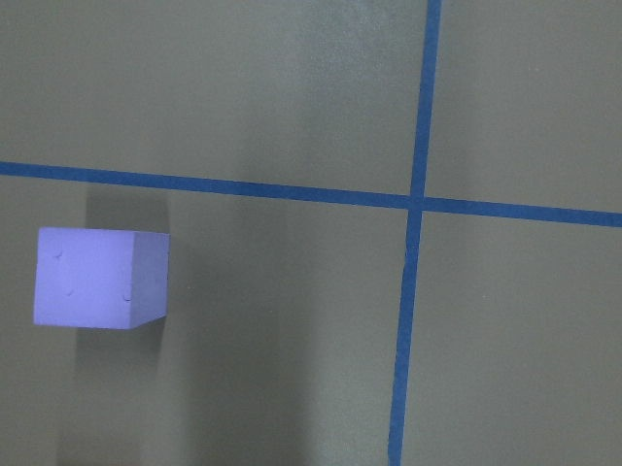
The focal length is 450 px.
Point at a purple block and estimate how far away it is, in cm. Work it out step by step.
Position in the image: (100, 277)
Endpoints: (99, 328), (103, 231)
Size in pixels = sqrt((103 - 99)**2 + (328 - 231)**2) = 97 px
True size ~ 6.0 cm
Distance = focal length * true size / size in pixels = 450 * 6.0 / 97 = 27.8 cm
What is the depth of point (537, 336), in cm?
32.8
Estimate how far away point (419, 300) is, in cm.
33.2
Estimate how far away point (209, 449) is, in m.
0.336
